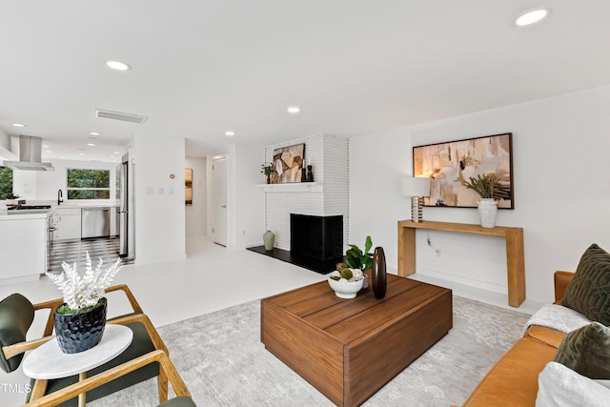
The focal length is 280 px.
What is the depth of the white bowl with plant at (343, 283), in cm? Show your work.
Endpoints: (327, 279), (364, 279)
Actual span ≈ 29.0 cm
Span in pixels = 364 - 327 = 37 px
Distance from the camera = focal length * actual span / span in pixels = 280 * 29.0 / 37 = 219.5 cm
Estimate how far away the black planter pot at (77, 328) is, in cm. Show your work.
Endpoints: (65, 303), (65, 353)
Actual span ≈ 21.5 cm
Span in pixels = 353 - 303 = 50 px
Distance from the camera = focal length * actual span / span in pixels = 280 * 21.5 / 50 = 120.4 cm
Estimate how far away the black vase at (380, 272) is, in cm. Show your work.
Endpoints: (379, 246), (379, 299)
Actual span ≈ 40.8 cm
Span in pixels = 299 - 246 = 53 px
Distance from the camera = focal length * actual span / span in pixels = 280 * 40.8 / 53 = 215.5 cm
